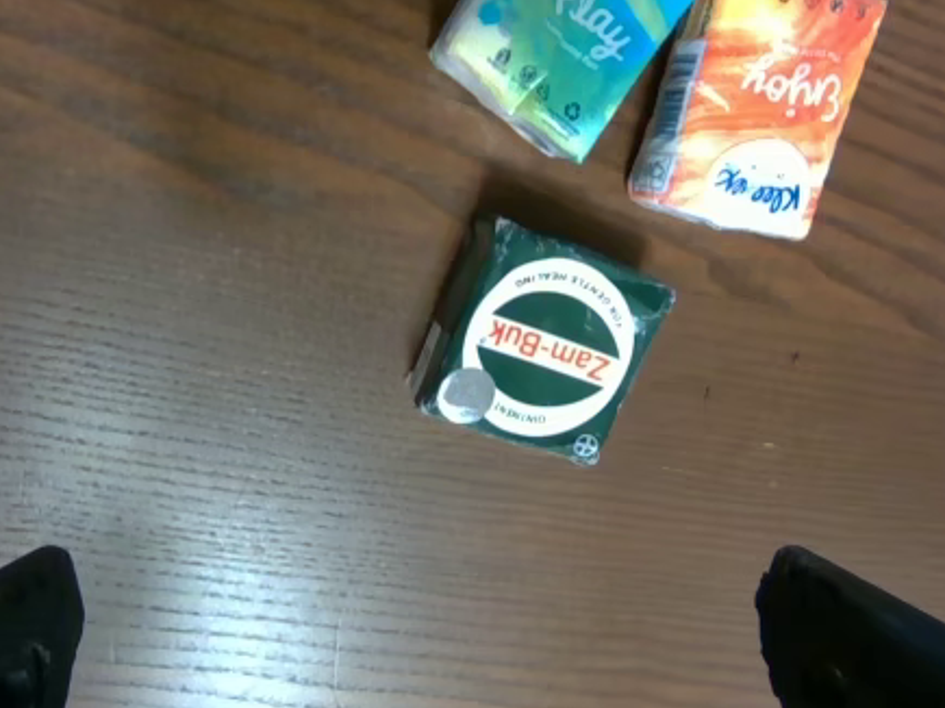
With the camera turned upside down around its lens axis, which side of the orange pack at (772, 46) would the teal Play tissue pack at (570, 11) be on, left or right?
right
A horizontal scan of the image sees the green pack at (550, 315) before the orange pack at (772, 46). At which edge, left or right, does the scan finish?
right
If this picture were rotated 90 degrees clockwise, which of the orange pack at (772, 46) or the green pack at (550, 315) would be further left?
the green pack
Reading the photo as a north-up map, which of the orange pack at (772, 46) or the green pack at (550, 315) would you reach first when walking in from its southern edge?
the green pack
